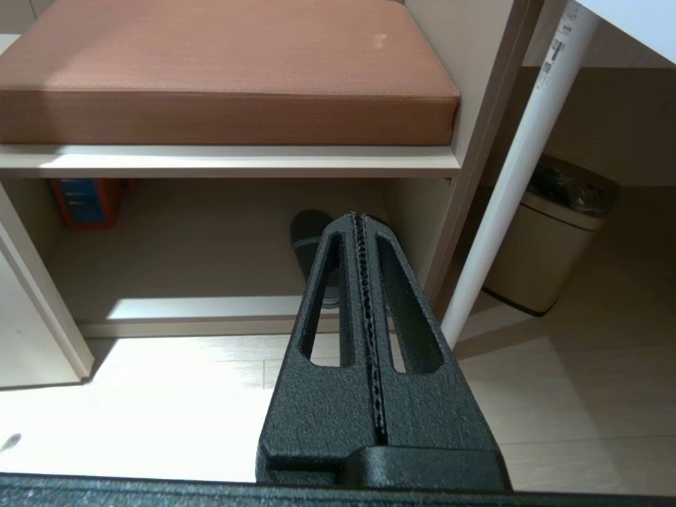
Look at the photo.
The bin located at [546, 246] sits 92 cm from the camera.
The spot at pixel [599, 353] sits 98 cm from the camera.
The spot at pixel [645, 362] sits 98 cm from the camera.
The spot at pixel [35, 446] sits 74 cm from the camera.
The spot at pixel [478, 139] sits 66 cm from the camera.
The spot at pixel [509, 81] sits 60 cm from the camera.
